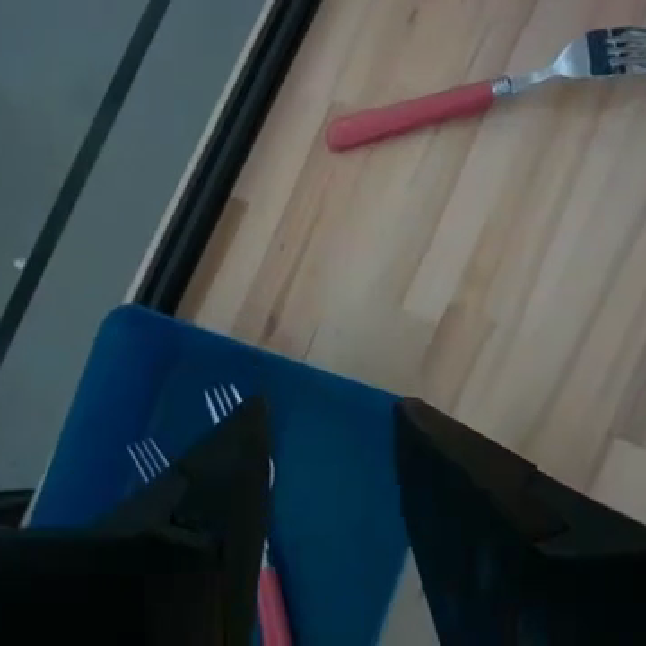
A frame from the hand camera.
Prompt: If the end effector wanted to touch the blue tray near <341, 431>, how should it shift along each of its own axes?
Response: 0.6 inches to the right, 4.1 inches down, 7.1 inches forward

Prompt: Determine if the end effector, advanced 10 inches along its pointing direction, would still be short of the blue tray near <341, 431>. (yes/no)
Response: no

